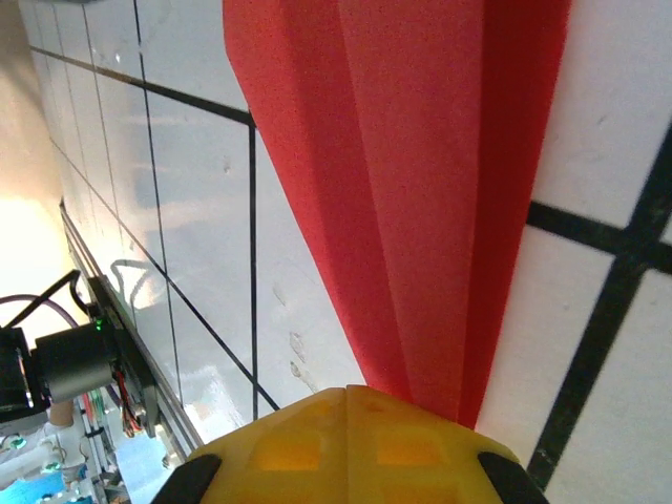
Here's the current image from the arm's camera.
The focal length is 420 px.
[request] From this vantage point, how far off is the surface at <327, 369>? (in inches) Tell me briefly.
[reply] The surface at <327, 369> is at a depth of 5 in.
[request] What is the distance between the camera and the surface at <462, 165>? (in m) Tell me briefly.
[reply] The distance between the lens and the surface at <462, 165> is 0.06 m.
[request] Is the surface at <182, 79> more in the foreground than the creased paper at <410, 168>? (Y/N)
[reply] N.
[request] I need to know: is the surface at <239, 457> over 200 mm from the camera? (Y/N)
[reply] N.
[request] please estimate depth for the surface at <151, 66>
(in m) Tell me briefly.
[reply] The surface at <151, 66> appears at a camera distance of 0.17 m.
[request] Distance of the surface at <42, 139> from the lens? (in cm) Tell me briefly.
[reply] The camera sees the surface at <42, 139> at a depth of 56 cm.
